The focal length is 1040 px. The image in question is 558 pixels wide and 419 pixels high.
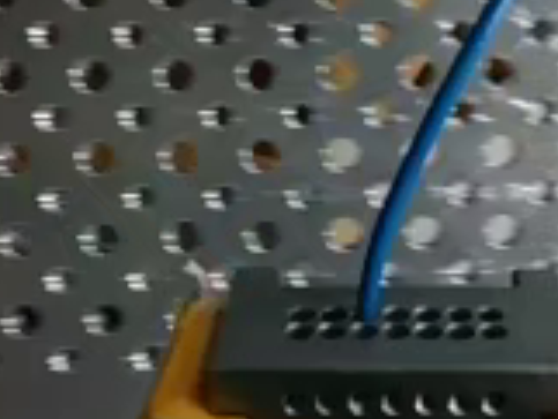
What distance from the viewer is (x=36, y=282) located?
26.5 cm

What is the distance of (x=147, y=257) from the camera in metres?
0.26

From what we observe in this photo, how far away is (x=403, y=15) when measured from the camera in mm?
253

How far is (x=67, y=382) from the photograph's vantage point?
267 mm

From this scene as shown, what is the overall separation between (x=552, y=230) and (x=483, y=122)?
3.2 cm

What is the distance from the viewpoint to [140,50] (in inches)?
10.14

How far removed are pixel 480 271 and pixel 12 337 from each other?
117 mm

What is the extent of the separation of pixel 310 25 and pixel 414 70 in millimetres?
28

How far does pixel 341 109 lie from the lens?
25.7 cm

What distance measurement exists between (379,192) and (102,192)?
0.224 ft

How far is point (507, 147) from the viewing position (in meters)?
0.26

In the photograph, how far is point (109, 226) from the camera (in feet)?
0.86

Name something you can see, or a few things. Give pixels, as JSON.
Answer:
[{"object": "thin blue plastic-sheathed cable", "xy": [486, 29]}, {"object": "dark grey rectangular plastic connector", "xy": [389, 354]}]

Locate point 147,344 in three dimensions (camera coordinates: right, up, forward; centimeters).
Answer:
(-3.2, -3.4, 26.5)

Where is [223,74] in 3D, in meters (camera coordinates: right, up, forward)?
(-0.013, 0.033, 0.257)
